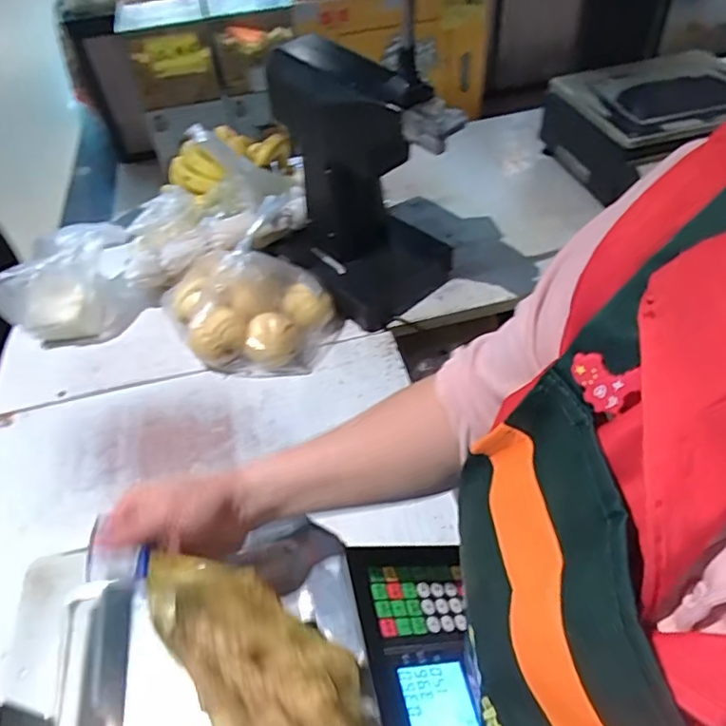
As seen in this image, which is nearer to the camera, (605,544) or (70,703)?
(605,544)

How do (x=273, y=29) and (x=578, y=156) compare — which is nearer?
(x=578, y=156)

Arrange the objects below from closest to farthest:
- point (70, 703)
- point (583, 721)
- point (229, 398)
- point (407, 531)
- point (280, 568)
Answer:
point (583, 721) < point (70, 703) < point (280, 568) < point (407, 531) < point (229, 398)

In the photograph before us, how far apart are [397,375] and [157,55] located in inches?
77.52

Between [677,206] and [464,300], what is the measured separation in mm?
694

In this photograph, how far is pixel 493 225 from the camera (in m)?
1.096

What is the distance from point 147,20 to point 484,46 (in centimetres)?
137.3

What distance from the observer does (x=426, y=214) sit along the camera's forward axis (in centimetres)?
111.3

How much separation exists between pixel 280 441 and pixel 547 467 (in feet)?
1.834

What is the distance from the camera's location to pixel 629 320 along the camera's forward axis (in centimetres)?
25.8

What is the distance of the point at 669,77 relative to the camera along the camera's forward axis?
3.503ft

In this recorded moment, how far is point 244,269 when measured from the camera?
0.851m

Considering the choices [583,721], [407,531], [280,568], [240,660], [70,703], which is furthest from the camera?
[407,531]

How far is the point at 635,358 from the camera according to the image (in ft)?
0.841

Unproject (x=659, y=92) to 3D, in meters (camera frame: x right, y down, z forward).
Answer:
(0.539, -0.490, 1.035)

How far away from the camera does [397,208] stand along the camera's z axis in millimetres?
1118

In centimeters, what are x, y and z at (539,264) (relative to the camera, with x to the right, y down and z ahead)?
(30.3, -16.9, 98.2)

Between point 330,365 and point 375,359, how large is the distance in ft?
0.236

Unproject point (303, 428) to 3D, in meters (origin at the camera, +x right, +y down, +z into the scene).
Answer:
(-0.085, 0.094, 0.821)

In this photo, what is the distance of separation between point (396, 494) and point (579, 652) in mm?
238

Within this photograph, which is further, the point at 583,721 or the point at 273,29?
the point at 273,29

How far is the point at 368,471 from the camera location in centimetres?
47.0

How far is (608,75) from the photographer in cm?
107.5
